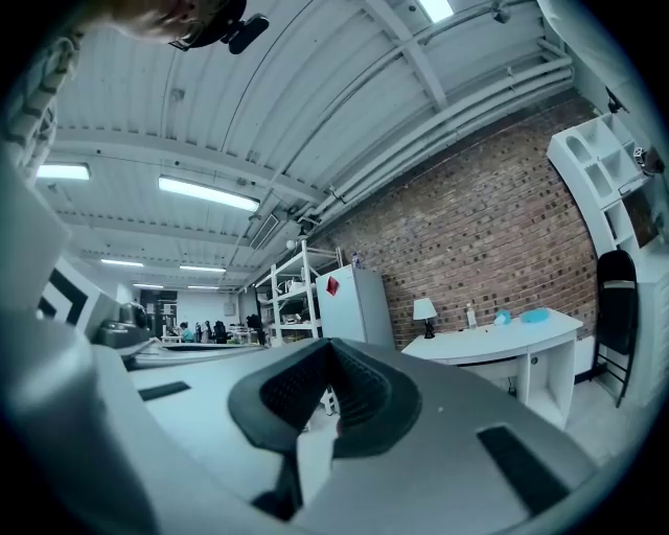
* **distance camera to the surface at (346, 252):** 90 in
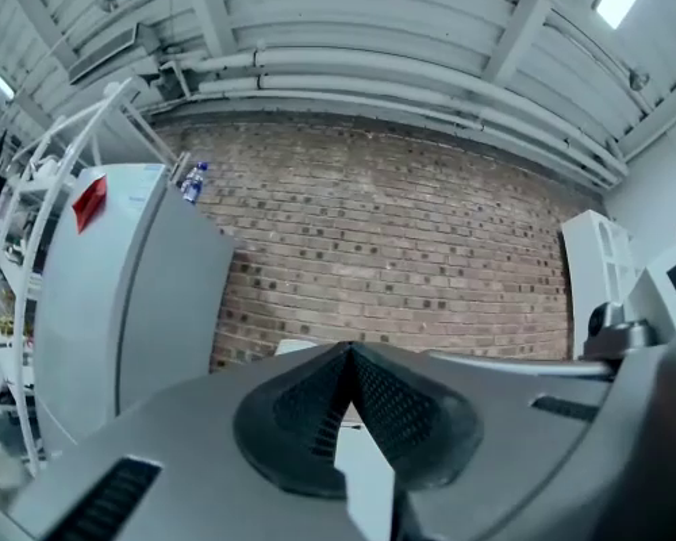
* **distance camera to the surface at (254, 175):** 42 in
